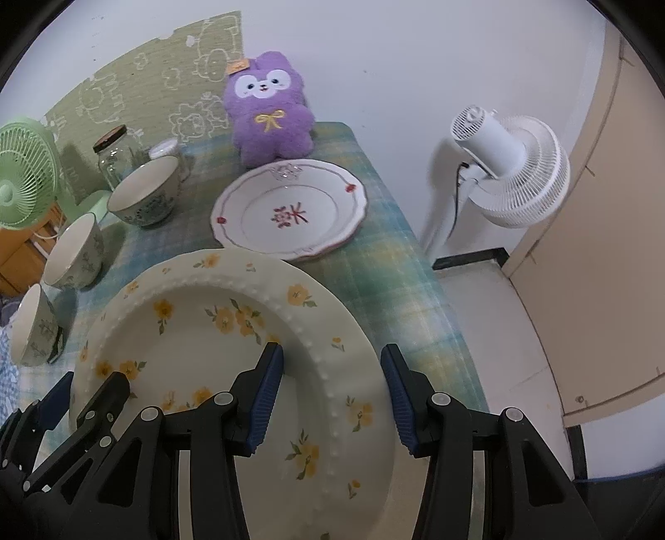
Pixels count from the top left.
* **distance camera to the white floor fan near x=506, y=166 (inches):** 15.1
* **estimated depth of the point at x=524, y=212 (inches):** 14.8
* **the point at x=442, y=262 distance from viewpoint (inches):** 41.8
* **range the point at x=351, y=114 to the white floor fan near x=506, y=166 (inches):** 13.3
* **distance the point at x=392, y=438 to the point at x=515, y=252 (inches):** 49.1
* **the point at x=515, y=252 camera distance (inches):** 38.4
* **closer: the point at x=289, y=218 or the point at x=392, y=438:** point at x=392, y=438
* **camera range to the point at x=351, y=114 (inches):** 17.9
